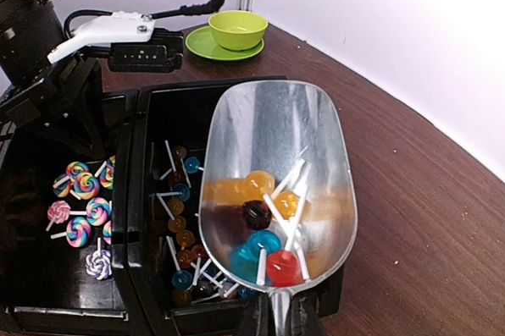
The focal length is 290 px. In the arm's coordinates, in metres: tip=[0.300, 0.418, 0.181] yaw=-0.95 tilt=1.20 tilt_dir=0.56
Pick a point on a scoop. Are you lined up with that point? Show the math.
Scoop: pixel (272, 126)
Spot straight below the gripper: (280, 304)
Error right in the image ≈ -0.005 m
Error up in the image ≈ 0.079 m
Image right, in the arm's axes = (cos(yaw), sin(yaw)) = (cos(-0.95), sin(-0.95)) = (0.582, -0.813)
Image up, in the arm's axes = (-sin(yaw), cos(yaw)) = (0.813, 0.582)
Move = error right * image right + error up * image up = -0.005 * (0.582, -0.813) + 0.079 * (0.813, 0.582) = (0.061, 0.050) m
Goal = tip + move = (0.300, 0.418) + (0.061, 0.050) = (0.361, 0.468) m
Length of the move = sqrt(0.061^2 + 0.050^2) = 0.079 m
Lined up (within 0.02 m)? 0.079 >= 0.02, so no
